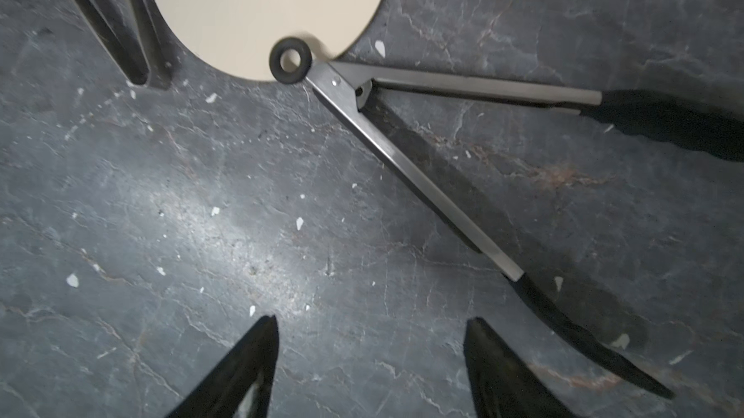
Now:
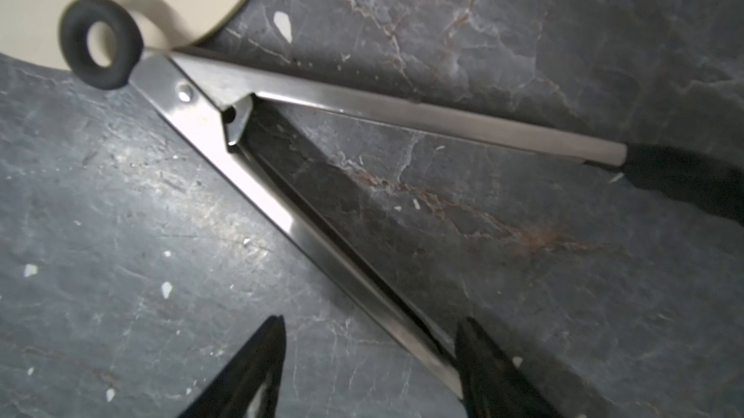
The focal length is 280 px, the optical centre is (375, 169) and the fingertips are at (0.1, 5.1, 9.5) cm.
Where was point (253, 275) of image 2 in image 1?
[358, 211]
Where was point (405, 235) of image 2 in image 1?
[462, 177]
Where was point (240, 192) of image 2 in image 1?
[362, 137]
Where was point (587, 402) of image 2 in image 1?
[626, 321]
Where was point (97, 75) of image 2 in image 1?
[287, 76]
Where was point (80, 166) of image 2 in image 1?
[256, 139]
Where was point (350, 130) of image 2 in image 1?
[421, 107]
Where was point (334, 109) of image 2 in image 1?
[418, 85]
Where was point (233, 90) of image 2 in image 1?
[362, 77]
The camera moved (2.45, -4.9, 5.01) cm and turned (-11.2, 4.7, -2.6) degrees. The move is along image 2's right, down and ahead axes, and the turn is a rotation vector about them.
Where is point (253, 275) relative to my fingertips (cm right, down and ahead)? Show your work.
Match in image 1: (358, 211)
Lens distortion: small
Without the rotation = (358, 211) rotated by (11.2, -4.7, 2.6) degrees = (334, 155)
Parallax in y = 155 - 275 = -120 px
Pixels from centre = 155 - 169 = -14 px
Depth = (focal length × move down - pixels from centre × move ahead) / parallax = (280 × (-4.9) - (-14) × 5.01) / (-120) = (-1372 - (-70.14)) / (-120) = -1301.86 / (-120) = 10.8 cm
Right of the camera ≈ -4.7 cm
Down from the camera ≈ 3.8 cm
Offset = (right, down, depth) - fingertips = (-4.7, 3.8, 10.8) - (0.1, 5.1, 9.5) = (-4.8, -1.3, 1.3) cm
Between the fingers? no
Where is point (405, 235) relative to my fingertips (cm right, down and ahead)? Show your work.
Match in image 1: (462, 177)
Lens distortion: small
Without the rotation = (462, 177) rotated by (11.2, -4.7, 2.6) degrees = (439, 126)
Parallax in y = 126 - 235 = -109 px
Pixels from centre = 126 - 169 = -43 px
Depth = (focal length × move down - pixels from centre × move ahead) / parallax = (280 × (-4.9) - (-43) × 5.01) / (-109) = (-1372 - (-215.43)) / (-109) = -1156.57 / (-109) = 10.6 cm
Right of the camera ≈ 1.2 cm
Down from the camera ≈ 2.3 cm
Offset = (right, down, depth) - fingertips = (1.2, 2.3, 10.6) - (0.1, 5.1, 9.5) = (1.1, -2.8, 1.1) cm
Between the fingers? no
